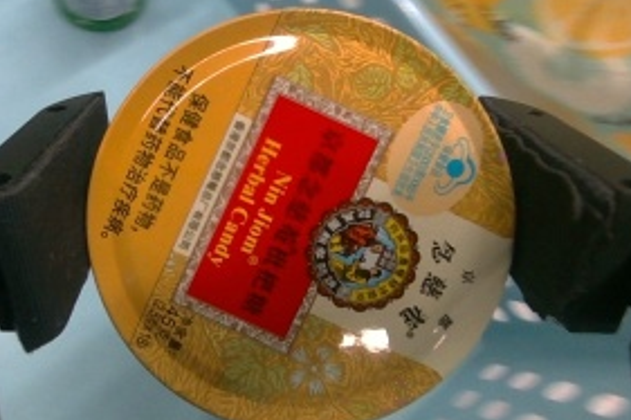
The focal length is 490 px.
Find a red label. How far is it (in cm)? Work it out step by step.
Position in the image: (306, 165)
Endpoints: (235, 315), (328, 118)
Apparent size = sqrt((328 - 235)^2 + (315 - 118)^2) = 218 px
Real size: about 3.3 cm
Depth = focal length * real size / apparent size = 490 * 3.3 / 218 = 7.4 cm
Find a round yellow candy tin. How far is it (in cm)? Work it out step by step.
Position in the image: (299, 203)
Endpoints: (88, 220), (513, 220)
Apparent size = 513 - 88 = 425 px
Real size: about 6.5 cm
Depth = focal length * real size / apparent size = 490 * 6.5 / 425 = 7.5 cm
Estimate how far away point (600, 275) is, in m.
0.07
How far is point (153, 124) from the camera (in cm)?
7.3
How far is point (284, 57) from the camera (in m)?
0.07
